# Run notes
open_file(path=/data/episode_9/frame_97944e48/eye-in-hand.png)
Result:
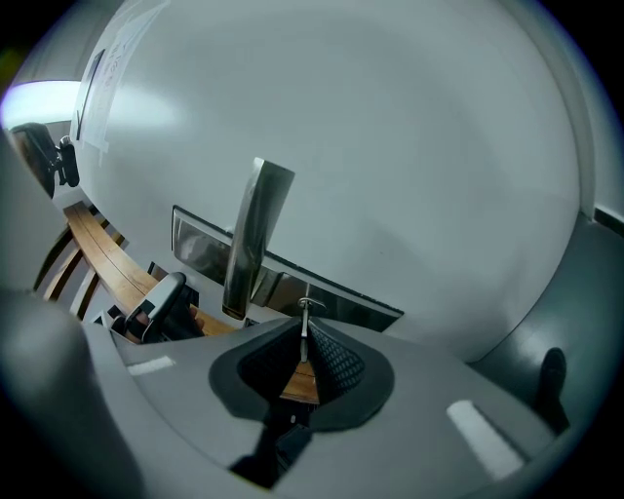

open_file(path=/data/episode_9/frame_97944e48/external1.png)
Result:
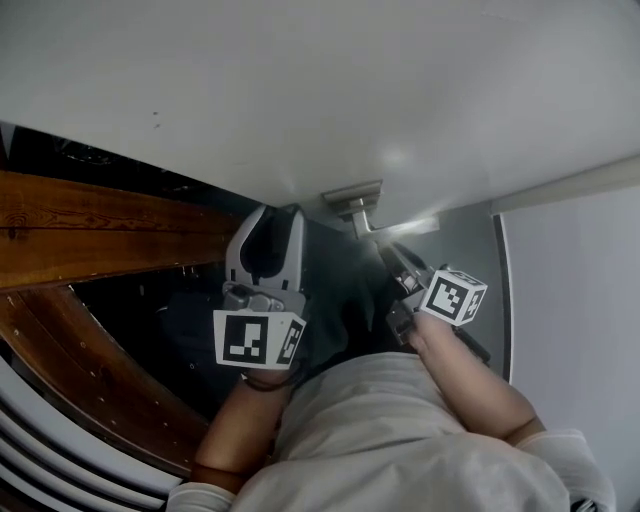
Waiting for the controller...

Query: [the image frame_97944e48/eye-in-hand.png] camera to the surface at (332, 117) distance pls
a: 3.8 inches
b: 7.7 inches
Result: a
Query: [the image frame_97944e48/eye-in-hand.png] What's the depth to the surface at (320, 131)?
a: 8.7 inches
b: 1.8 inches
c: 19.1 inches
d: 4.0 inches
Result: d
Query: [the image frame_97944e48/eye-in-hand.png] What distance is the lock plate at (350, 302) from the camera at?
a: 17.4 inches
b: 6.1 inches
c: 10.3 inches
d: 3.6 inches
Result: b
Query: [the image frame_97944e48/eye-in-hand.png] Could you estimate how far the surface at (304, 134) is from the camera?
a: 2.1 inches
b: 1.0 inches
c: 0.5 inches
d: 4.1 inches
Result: d
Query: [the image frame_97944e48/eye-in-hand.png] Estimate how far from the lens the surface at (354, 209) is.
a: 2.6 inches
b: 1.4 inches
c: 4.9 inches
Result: c
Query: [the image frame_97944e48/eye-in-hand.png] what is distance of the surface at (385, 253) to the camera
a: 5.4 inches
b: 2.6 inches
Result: a
